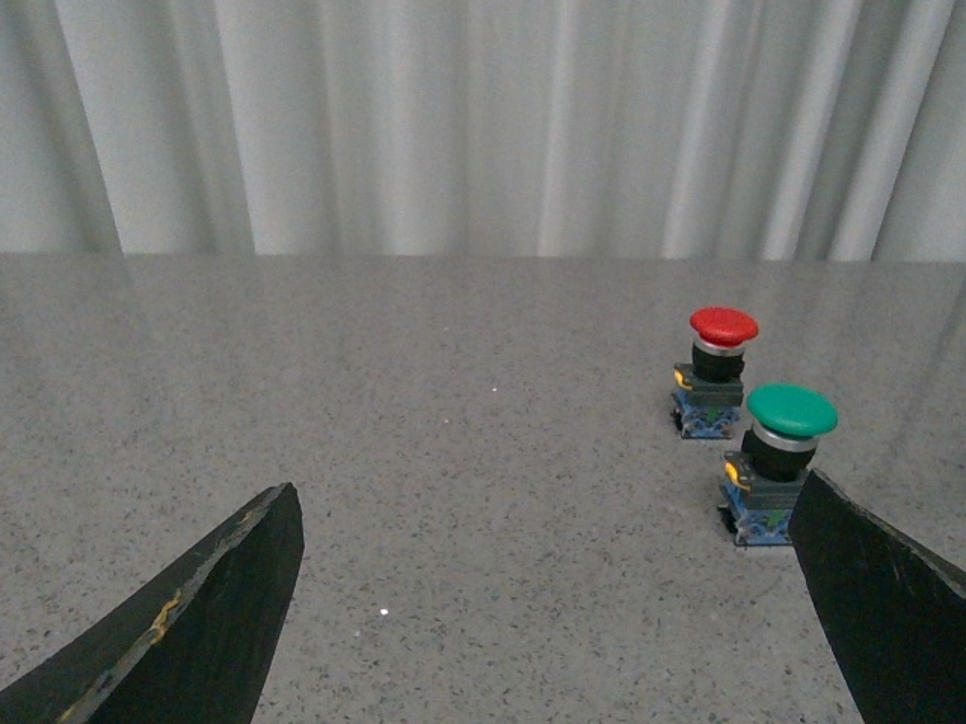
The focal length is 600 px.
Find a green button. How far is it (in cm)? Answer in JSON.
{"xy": [788, 414], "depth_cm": 26.8}
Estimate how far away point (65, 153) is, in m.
0.651
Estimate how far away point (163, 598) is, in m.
0.071
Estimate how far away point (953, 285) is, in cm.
61.7
